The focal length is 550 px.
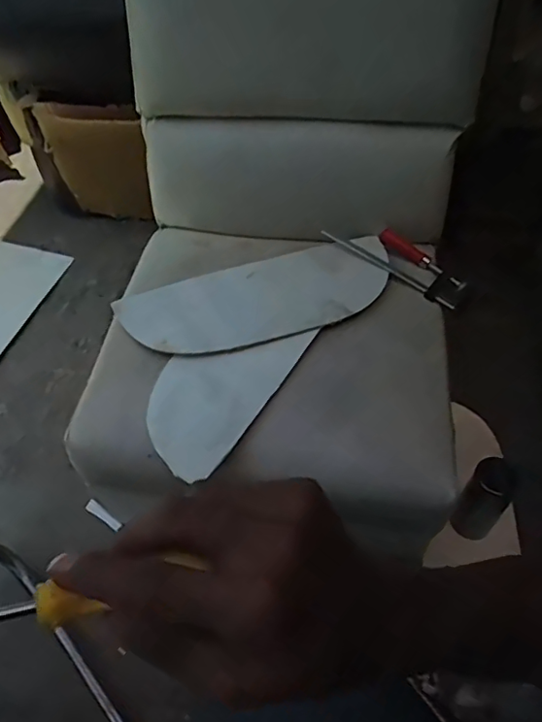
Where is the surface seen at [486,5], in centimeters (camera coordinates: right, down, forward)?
(24.8, -41.0, 63.2)

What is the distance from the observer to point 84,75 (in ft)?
3.611

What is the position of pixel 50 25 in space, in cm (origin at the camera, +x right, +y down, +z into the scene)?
(-41.3, -63.0, 103.0)

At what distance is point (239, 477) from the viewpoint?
684 mm

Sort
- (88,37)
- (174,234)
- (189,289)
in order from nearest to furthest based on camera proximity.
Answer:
(189,289)
(174,234)
(88,37)

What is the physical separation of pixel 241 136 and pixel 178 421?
0.501 metres

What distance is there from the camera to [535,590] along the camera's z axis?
1.110ft

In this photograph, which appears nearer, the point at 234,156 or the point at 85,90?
the point at 234,156

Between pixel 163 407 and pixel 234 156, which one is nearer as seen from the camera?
pixel 163 407

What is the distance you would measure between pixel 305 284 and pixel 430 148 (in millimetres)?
277

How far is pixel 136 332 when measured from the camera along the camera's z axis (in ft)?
2.545

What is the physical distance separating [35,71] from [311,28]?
601 millimetres

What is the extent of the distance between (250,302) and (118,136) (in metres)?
0.552

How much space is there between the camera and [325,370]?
0.729 m

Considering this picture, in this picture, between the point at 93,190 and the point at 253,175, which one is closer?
the point at 253,175

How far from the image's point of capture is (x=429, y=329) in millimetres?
822

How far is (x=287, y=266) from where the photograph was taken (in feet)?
2.742

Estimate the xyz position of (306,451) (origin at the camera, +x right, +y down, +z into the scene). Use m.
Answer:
(0.045, 0.116, 0.702)

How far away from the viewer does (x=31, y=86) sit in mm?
1122

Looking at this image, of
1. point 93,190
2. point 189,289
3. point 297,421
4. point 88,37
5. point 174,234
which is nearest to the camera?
point 297,421

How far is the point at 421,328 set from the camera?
82.3 cm

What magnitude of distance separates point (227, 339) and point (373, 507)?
0.978ft

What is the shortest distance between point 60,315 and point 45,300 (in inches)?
2.27
